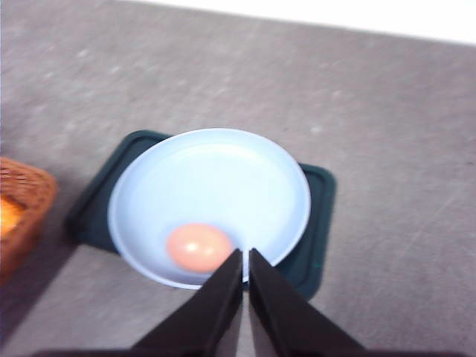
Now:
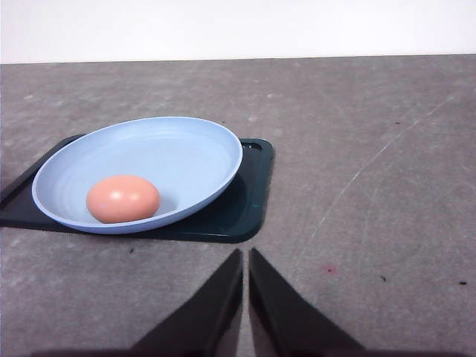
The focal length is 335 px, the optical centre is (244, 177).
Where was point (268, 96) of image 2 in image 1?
[335, 94]
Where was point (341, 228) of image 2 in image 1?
[395, 304]
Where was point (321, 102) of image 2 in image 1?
[392, 114]
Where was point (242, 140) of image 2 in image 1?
[306, 168]
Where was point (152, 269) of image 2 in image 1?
hidden
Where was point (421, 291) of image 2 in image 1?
out of view
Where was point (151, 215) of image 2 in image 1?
hidden
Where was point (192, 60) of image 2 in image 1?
[252, 16]
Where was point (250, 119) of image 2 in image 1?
[314, 130]
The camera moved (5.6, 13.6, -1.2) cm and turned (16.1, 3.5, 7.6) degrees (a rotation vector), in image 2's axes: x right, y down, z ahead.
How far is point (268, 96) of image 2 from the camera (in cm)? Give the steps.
Match in image 1: (335, 94)
Lens distortion: small
With the camera's turn undone = (335, 94) rotated by (-16.1, -3.5, -7.6) degrees = (306, 181)
Disparity in y = 181 − 96 = 85 px
Pixels from centre = 181 − 177 = 4 px
Depth = (focal length × move down − pixels from centre × move ahead) / disparity = (335 × 13.6 − 4 × (-1.2)) / 85 = (4556 − (-4.8)) / 85 = 4560.8 / 85 = 53.7 cm
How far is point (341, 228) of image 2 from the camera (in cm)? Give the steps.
Match in image 1: (395, 304)
Lens distortion: small
With the camera's turn undone = (395, 304) rotated by (-16.1, -3.5, -7.6) degrees = (416, 397)
Disparity in y = 397 − 228 = 169 px
Pixels from centre = 397 − 177 = 220 px
Depth = (focal length × move down − pixels from centre × move ahead) / disparity = (335 × 13.6 − 220 × (-1.2)) / 169 = (4556 − (-264)) / 169 = 4820 / 169 = 28.5 cm
